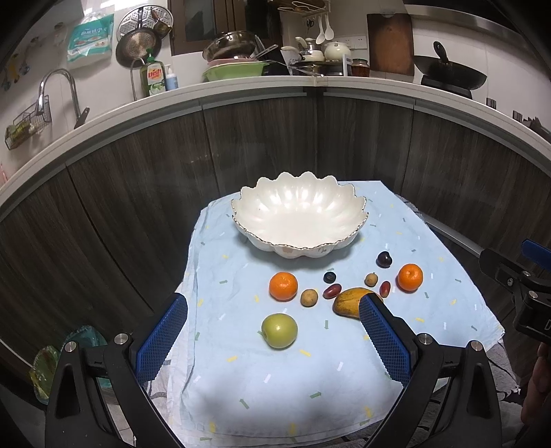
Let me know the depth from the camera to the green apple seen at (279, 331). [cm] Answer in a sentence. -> In camera coordinates, the green apple seen at (279, 331) has a depth of 24.4 cm.
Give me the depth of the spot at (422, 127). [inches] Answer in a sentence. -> The camera is separated from the spot at (422, 127) by 16.8 in.
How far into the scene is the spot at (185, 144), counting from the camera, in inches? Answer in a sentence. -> Measured from the camera, the spot at (185, 144) is 19.7 in away.
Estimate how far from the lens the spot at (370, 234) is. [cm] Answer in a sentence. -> The spot at (370, 234) is at a depth of 42.9 cm.
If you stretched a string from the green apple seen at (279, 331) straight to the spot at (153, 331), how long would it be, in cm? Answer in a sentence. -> As the crow flies, the green apple seen at (279, 331) to the spot at (153, 331) is 19.7 cm.
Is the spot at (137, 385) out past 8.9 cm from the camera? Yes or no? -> No
